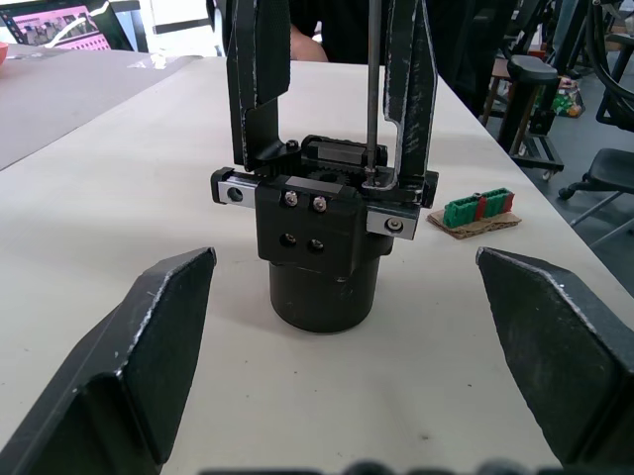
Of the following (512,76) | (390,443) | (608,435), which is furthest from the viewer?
(512,76)

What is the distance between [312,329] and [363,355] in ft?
0.08

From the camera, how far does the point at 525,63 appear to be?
34.27 inches

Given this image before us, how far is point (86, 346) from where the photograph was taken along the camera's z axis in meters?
0.06

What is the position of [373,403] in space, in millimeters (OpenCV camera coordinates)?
(20, 59, 137)

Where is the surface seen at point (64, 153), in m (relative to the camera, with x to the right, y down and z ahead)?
(-0.199, -0.066, 0.307)

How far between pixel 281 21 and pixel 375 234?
78 millimetres

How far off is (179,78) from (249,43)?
0.45m

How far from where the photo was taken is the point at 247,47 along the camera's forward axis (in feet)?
0.40

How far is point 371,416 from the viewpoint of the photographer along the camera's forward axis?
0.437 feet

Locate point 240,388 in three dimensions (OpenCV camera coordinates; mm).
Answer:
(-27, 54, 140)

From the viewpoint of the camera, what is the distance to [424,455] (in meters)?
0.12

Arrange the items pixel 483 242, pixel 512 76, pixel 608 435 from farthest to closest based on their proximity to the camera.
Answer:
pixel 512 76 → pixel 483 242 → pixel 608 435

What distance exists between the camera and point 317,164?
0.16 meters

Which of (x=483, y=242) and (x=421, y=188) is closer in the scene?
(x=421, y=188)

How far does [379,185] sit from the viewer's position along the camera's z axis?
132 mm

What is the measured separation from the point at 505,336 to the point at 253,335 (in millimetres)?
101

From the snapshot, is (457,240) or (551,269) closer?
(551,269)

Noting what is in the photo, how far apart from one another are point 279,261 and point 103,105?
37.3 centimetres

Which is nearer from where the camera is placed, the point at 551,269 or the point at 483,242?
the point at 551,269

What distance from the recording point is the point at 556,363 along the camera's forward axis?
0.07m

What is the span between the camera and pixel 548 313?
0.239 feet
